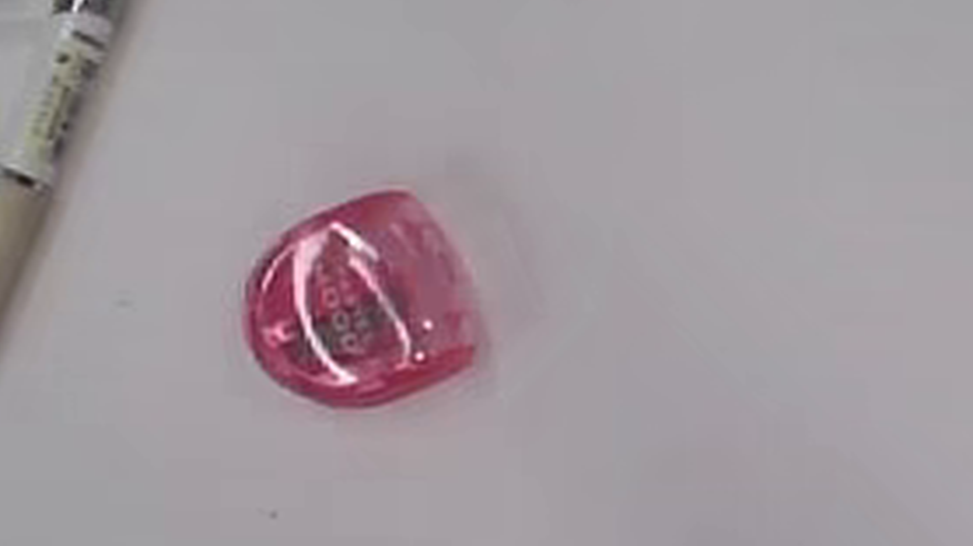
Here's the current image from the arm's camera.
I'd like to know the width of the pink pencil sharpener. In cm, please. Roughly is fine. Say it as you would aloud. four centimetres
